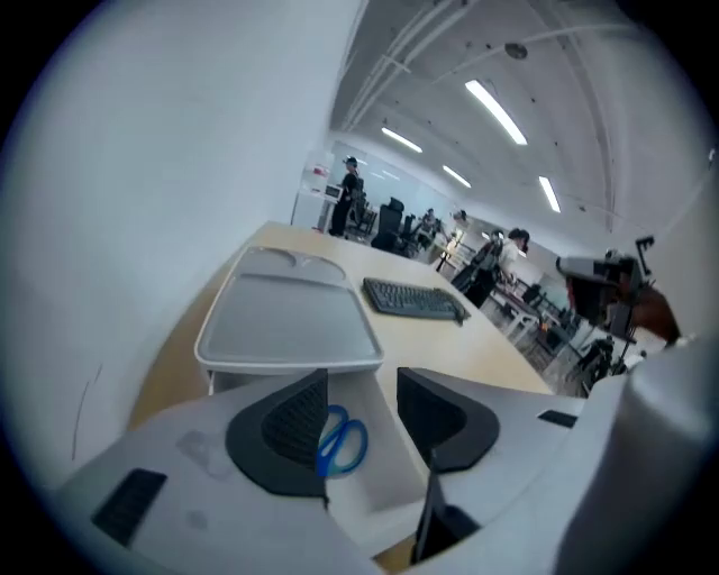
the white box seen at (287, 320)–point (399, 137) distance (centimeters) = 520.5
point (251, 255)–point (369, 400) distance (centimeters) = 28.9
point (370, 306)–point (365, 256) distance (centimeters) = 37.0
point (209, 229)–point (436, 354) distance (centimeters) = 52.9
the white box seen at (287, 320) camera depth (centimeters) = 18.4
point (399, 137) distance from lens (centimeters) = 348.3
